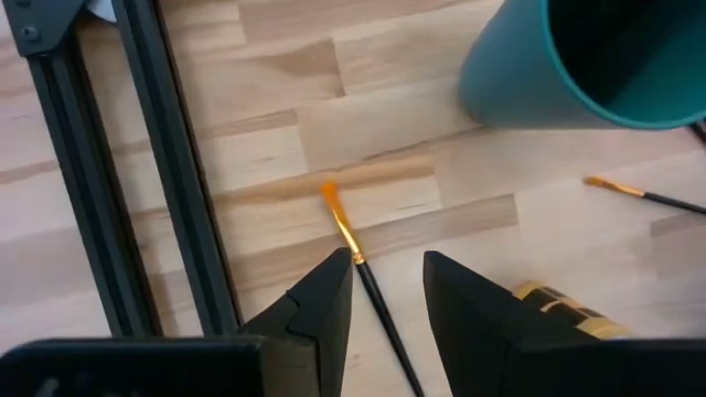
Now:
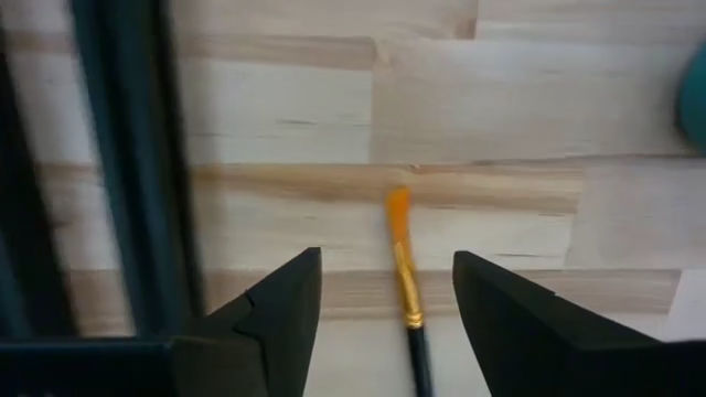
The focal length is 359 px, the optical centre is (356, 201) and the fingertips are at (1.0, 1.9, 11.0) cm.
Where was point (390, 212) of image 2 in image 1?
[326, 197]
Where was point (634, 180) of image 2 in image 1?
[459, 147]
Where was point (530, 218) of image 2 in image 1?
[409, 183]
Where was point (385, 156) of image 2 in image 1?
[316, 166]
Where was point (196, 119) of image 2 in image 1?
[212, 170]
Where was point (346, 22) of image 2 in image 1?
[278, 104]
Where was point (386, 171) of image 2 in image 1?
[319, 174]
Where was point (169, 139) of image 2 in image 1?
[200, 181]
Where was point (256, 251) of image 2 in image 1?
[257, 239]
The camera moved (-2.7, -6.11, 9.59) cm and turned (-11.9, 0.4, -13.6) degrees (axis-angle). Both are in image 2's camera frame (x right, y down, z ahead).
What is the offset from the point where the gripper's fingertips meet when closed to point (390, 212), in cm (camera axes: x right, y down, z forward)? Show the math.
Match in image 1: (326, 197)
Lens distortion: small
With the camera's turn undone = (326, 197) rotated by (11.9, -0.4, 13.6) degrees = (333, 114)
Disparity in y = 114 − 212 = -98 px
Pixels from centre = 114 − 201 = -87 px
Depth = (focal length × move down − pixels from centre × move ahead) ÷ disparity = (359 × (-6.11) − (-87) × 9.59) ÷ (-98) = (-2193.49 − (-834.33)) ÷ (-98) = -1359.16 ÷ (-98) = 13.9 cm
Right of the camera = (x − centre x) × depth ÷ focal length = (390 − 356) × 13.9 ÷ 359 = 1.3 cm
Down from the camera = (y − centre y) × depth ÷ focal length = (212 − 201) × 13.9 ÷ 359 = 0.4 cm
Offset = (right, down, depth) − fingertips = (1.3, 0.4, 13.9) − (1.0, 1.9, 11.0) = (0.3, -1.5, 2.9) cm
Would closing now pinch that exact spot? no
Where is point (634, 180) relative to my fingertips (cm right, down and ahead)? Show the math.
Match in image 1: (459, 147)
Lens distortion: small
With the camera's turn undone = (459, 147) rotated by (11.9, -0.4, 13.6) degrees = (480, 95)
Disparity in x = 480 − 634 = -154 px
Pixels from centre = 480 − 356 = 124 px
Depth = (focal length × move right − pixels from centre × move ahead) ÷ disparity = (359 × (-2.7) − 124 × 9.59) ÷ (-154) = (-969.3 − 1189.16) ÷ (-154) = -2158.46 ÷ (-154) = 14.0 cm
Right of the camera ≈ 11.0 cm
Down from the camera ≈ -0.9 cm
Offset = (right, down, depth) − fingertips = (11.0, -0.9, 14.0) − (1.0, 1.9, 11.0) = (10.0, -2.8, 3.0) cm
Would closing now pinch that exact spot? no
